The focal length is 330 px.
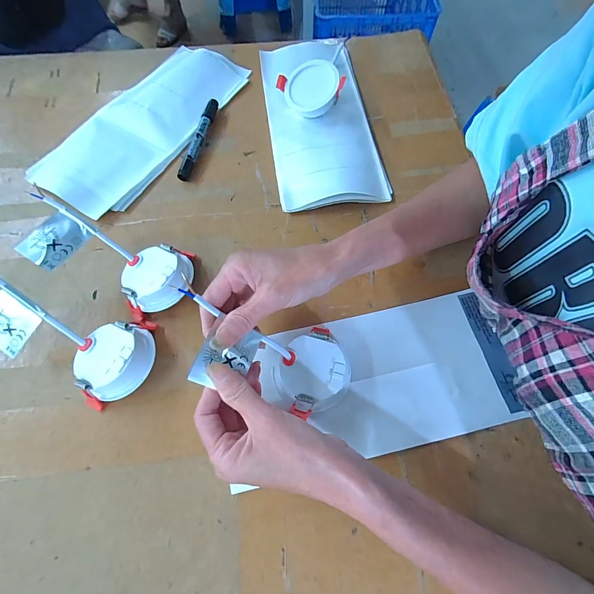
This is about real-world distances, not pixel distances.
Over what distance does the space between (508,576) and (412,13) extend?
5.609ft

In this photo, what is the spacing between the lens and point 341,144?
1.377 ft

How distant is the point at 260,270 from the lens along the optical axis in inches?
10.19

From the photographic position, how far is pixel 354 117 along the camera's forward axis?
0.449 metres

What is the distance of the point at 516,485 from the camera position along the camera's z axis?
0.279m

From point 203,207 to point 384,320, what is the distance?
25.0 centimetres

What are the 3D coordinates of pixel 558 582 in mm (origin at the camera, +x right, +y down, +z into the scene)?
(168, 183, 211)

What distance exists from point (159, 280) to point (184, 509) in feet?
0.662

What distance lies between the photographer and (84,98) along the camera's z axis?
18.86 inches

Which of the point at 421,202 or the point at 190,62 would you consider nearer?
the point at 421,202

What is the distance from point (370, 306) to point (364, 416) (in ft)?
0.364

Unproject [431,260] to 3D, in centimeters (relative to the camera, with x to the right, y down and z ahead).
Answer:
(15.0, -4.1, 36.7)

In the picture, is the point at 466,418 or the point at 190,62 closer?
the point at 466,418

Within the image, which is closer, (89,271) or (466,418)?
(466,418)

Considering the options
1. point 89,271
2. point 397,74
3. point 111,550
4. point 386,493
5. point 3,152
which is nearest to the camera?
point 386,493

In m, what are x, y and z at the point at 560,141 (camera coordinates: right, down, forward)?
(0.160, -0.094, 0.199)

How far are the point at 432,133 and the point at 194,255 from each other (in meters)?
0.355

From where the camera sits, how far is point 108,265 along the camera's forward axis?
14.29 inches

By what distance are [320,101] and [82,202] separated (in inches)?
12.51

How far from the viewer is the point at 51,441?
0.292 meters

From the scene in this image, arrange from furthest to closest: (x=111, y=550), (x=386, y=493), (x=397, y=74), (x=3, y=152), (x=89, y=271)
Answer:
1. (x=397, y=74)
2. (x=3, y=152)
3. (x=89, y=271)
4. (x=111, y=550)
5. (x=386, y=493)

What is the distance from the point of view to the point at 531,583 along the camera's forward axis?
20.3 centimetres

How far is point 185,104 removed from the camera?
1.489ft
